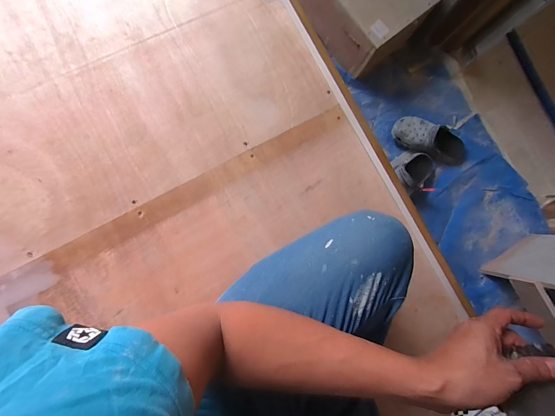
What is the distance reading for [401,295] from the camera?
341mm

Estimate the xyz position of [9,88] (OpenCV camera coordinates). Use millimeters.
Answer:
(-516, -231, 525)

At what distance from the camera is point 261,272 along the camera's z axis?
38.1 centimetres

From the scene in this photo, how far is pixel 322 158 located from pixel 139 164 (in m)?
0.375

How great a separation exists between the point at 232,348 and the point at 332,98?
20.68 inches

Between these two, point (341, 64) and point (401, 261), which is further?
point (341, 64)

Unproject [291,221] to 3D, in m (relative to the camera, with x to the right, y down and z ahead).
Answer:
(0.030, 0.027, 0.569)

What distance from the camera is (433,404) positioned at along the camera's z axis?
0.264m

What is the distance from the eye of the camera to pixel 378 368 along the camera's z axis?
279 millimetres

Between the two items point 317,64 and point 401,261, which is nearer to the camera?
point 401,261

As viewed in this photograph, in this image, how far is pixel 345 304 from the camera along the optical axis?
33.1 cm

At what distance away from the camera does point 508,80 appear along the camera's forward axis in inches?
41.74

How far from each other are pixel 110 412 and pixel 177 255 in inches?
16.24

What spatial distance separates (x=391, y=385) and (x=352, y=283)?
0.106 meters

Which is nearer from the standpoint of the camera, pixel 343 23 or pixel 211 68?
pixel 211 68

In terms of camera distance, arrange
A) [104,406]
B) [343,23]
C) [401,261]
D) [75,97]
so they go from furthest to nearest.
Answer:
[343,23]
[75,97]
[401,261]
[104,406]

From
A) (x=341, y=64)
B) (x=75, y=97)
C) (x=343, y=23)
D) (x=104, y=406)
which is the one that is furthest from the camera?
(x=341, y=64)

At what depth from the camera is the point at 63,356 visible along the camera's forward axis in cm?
16.9

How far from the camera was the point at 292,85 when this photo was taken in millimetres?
590

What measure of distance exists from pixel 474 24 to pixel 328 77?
2.281 feet

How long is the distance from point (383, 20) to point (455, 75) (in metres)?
0.386

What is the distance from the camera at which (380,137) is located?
3.305ft

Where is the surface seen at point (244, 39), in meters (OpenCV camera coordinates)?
(-0.070, -0.361, 0.583)
